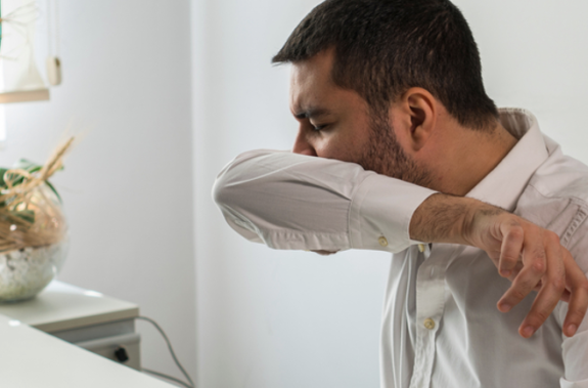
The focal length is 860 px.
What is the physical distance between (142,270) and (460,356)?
1.95m

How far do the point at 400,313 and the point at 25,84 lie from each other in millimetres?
1649

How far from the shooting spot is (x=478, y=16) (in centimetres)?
205

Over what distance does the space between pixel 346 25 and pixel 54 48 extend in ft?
5.58

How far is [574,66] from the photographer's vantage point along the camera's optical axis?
6.10ft

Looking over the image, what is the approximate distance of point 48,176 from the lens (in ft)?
6.36

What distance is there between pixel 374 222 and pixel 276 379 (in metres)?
1.84

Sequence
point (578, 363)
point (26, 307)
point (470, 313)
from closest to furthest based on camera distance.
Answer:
point (578, 363), point (470, 313), point (26, 307)

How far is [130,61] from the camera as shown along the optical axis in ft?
9.17

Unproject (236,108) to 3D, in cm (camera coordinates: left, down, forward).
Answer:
(19, -28, 278)

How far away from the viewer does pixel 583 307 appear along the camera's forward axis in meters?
0.88

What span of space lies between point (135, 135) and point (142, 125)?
4cm

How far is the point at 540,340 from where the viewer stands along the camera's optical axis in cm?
102

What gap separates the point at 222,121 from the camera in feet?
9.34

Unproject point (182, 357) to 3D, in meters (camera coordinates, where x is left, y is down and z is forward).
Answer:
(0.40, 0.59, 3.04)

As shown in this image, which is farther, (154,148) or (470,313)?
(154,148)

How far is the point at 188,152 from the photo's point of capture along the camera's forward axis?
9.74 ft

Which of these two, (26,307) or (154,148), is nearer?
(26,307)

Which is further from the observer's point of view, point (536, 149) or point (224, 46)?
point (224, 46)

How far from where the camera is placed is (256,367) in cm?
285

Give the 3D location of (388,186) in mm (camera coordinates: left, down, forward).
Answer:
(-111, -8, 1028)

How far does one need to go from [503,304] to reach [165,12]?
221 centimetres

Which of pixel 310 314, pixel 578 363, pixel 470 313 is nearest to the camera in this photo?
pixel 578 363
